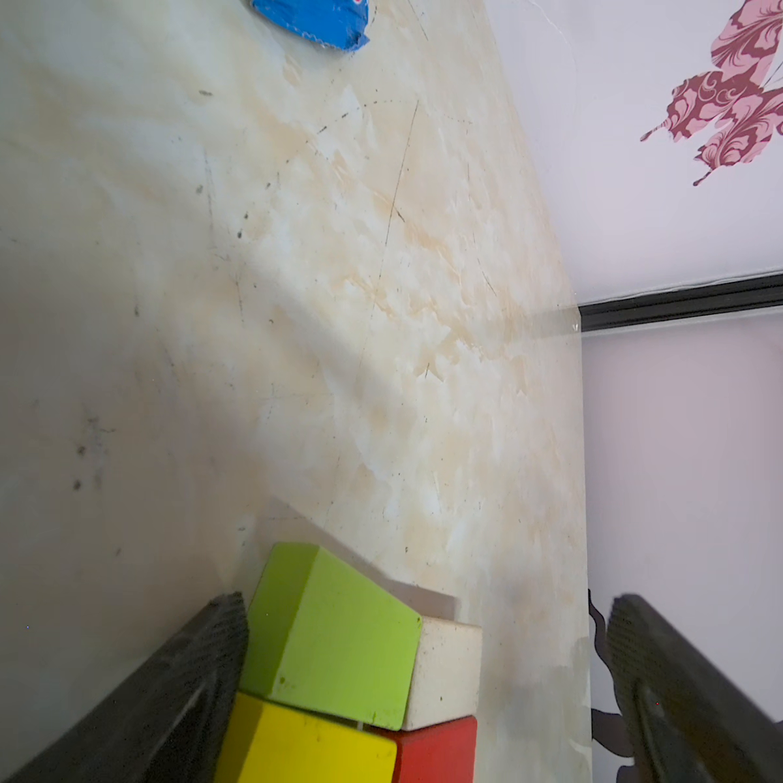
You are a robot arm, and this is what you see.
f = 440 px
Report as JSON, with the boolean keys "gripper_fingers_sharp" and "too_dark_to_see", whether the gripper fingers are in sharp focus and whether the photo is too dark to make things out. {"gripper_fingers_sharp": false, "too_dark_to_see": false}
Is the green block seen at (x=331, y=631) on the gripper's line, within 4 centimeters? Yes
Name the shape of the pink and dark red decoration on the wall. a butterfly
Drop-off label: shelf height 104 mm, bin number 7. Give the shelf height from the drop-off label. The shelf height is 104 mm.
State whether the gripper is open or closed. The gripper is open.
